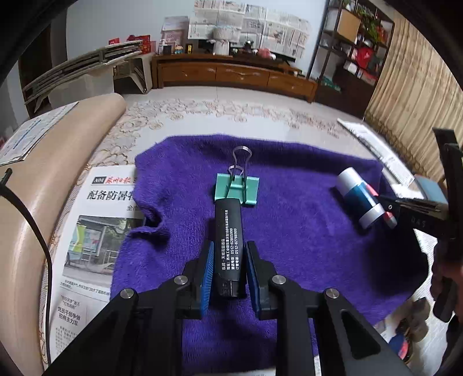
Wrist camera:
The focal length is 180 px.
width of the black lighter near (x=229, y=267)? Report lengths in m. 0.019 m
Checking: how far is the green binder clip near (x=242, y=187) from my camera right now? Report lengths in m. 0.170 m
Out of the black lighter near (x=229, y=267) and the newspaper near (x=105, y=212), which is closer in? The black lighter
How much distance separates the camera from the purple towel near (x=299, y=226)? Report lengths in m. 0.167 m
